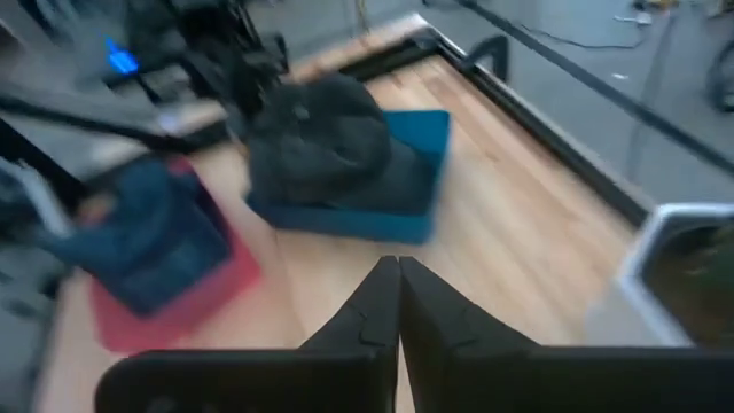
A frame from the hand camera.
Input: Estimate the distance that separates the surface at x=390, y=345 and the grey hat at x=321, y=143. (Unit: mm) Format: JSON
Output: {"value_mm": 397}
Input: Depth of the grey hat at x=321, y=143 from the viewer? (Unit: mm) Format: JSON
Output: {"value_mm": 439}
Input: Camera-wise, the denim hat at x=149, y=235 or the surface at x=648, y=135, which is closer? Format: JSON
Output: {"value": "denim hat at x=149, y=235"}
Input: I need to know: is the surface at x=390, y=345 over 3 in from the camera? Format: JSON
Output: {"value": false}
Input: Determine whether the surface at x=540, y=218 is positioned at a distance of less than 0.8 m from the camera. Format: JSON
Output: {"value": true}
